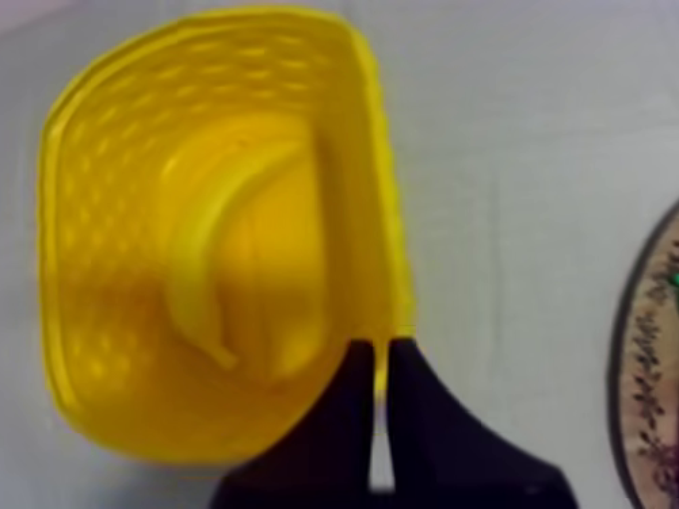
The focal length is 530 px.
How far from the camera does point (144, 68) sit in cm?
28.0

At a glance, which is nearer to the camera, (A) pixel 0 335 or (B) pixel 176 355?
(B) pixel 176 355

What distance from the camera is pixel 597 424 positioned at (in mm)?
311

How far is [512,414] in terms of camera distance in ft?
1.05

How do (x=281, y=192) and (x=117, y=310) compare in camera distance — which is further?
(x=281, y=192)

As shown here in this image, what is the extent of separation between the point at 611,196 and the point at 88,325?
35.8 centimetres

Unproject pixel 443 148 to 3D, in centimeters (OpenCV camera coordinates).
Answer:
(7.4, -7.6, 36.3)

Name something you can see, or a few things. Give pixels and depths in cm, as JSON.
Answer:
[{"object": "basket", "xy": [95, 178], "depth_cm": 30.3}, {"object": "banana", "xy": [193, 257], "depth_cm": 34.4}]

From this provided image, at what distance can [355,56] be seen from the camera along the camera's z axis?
245 millimetres

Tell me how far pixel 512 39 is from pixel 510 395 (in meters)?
0.27

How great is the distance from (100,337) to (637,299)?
343 mm

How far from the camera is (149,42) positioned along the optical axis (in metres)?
0.26

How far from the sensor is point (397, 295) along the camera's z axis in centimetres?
22.1

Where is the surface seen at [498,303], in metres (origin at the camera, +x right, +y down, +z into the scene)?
(0.105, 0.033, 0.336)

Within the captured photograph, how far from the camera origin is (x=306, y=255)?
34.7 cm

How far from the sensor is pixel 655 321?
31.0 cm

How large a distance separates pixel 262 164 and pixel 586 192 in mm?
231
